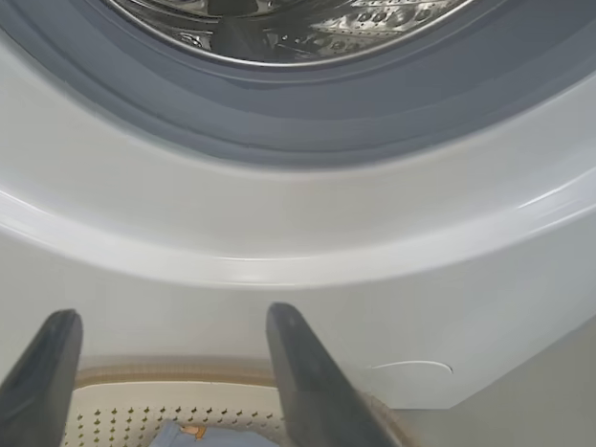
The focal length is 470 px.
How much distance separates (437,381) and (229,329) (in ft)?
0.757

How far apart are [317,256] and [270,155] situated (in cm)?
8.8

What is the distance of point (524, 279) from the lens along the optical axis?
1.118 feet

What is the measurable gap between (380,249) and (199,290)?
0.371ft

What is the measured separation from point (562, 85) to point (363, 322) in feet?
0.597

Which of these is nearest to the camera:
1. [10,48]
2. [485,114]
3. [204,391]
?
[10,48]

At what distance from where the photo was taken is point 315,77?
25.6 cm

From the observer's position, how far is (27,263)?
22.6cm

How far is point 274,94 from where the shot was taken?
249 mm

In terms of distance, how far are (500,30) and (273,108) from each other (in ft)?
0.368

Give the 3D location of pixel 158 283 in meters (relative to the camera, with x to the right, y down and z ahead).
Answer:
(-0.080, 0.035, 0.266)

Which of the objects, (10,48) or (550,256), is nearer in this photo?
(10,48)

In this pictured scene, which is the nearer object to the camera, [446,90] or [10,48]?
[10,48]

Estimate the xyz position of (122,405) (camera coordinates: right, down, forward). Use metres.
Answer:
(-0.124, 0.132, 0.324)

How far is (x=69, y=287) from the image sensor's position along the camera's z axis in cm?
24.8

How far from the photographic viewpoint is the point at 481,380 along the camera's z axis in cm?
47.9

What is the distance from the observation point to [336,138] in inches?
9.78

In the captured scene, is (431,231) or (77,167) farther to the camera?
(431,231)

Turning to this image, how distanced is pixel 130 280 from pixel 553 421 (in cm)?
54.0

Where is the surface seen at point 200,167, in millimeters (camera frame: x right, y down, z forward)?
(-48, -27, 231)

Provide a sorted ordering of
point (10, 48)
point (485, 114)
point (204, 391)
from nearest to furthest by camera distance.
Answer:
point (10, 48) < point (485, 114) < point (204, 391)

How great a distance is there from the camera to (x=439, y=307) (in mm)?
351

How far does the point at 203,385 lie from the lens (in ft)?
1.104
